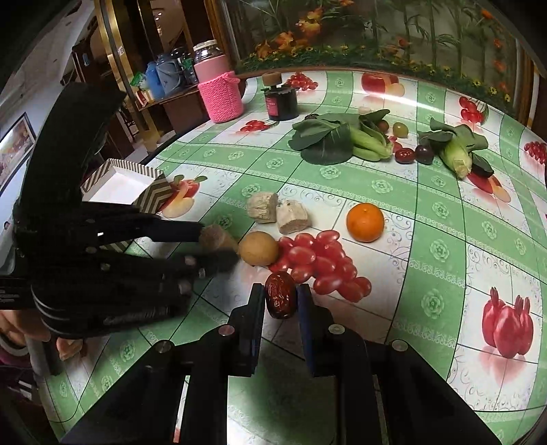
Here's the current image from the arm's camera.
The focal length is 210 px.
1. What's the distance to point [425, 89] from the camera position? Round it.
25 cm
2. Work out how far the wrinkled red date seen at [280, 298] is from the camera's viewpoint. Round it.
11 cm
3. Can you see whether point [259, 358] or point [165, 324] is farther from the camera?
Point [165, 324]
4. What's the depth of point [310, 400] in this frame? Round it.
10 cm
